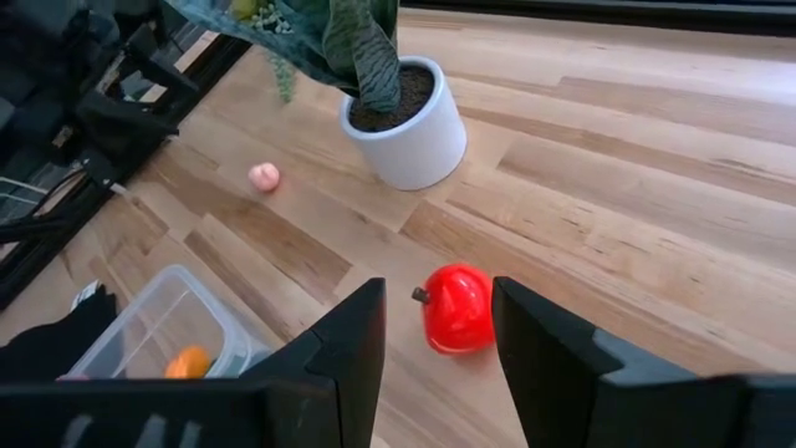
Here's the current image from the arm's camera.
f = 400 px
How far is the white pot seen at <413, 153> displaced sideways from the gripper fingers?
0.4 centimeters left.
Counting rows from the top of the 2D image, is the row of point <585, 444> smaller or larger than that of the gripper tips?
Larger.
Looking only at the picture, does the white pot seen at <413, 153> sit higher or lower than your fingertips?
Higher.
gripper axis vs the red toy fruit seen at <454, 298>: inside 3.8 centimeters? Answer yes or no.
No.
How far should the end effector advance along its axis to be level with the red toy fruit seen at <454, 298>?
Roughly 12.2 centimeters.
